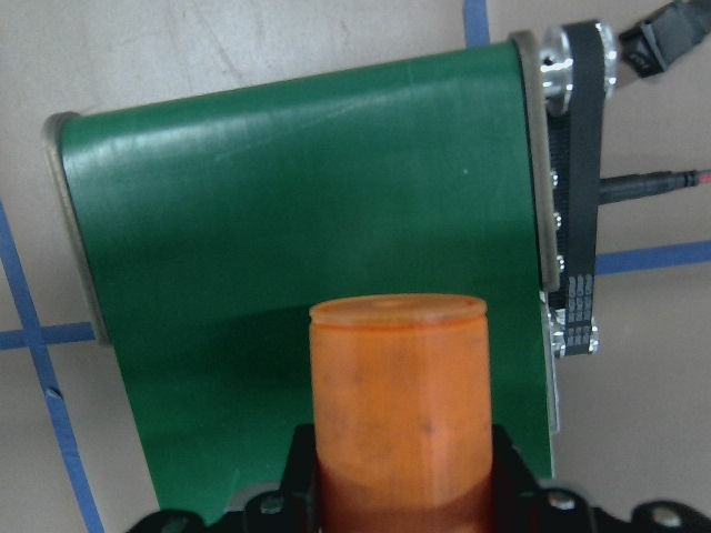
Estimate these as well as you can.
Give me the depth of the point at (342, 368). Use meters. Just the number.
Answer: 0.125
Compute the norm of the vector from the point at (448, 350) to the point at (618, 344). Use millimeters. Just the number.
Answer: 162
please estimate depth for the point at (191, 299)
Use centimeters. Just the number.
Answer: 17.8
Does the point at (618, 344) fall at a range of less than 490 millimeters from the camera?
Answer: yes
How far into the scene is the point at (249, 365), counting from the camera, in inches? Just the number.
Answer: 7.2
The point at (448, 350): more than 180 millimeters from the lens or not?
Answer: no
